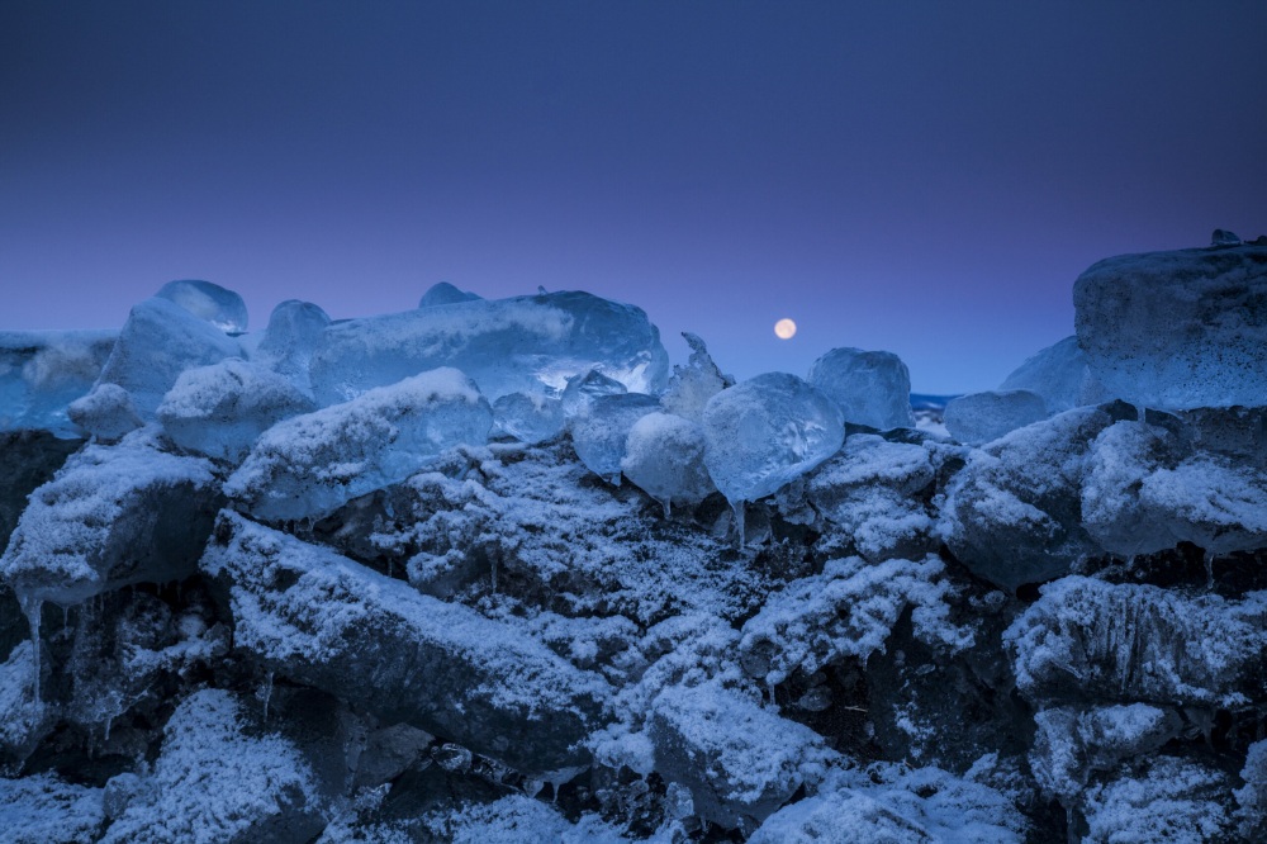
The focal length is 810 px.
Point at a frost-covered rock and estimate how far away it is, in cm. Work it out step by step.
Pixel: (399, 652)
Endpoints: (205, 556), (582, 735)
Size in the image = sqrt((582 - 205)^2 + (735 - 556)^2) = 417 px
Actual size ≈ 66.8 cm
Distance = focal length * actual size / size in the image = 810 * 66.8 / 417 = 129.8 cm
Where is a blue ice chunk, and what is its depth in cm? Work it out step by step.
Pixel: (494, 345)
Endpoints: (314, 355), (659, 337)
Size in the image = sqrt((659 - 314)^2 + (355 - 337)^2) = 345 px
Actual size ≈ 77.1 cm
Distance = focal length * actual size / size in the image = 810 * 77.1 / 345 = 181.0 cm
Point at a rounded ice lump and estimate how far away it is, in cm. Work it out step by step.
Pixel: (359, 445)
Endpoints: (229, 496), (483, 397)
Size in the image = sqrt((483 - 229)^2 + (496 - 397)^2) = 273 px
Actual size ≈ 48.9 cm
Distance = focal length * actual size / size in the image = 810 * 48.9 / 273 = 145.1 cm
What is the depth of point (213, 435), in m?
1.559
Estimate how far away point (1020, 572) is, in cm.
118.3
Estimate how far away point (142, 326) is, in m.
1.783
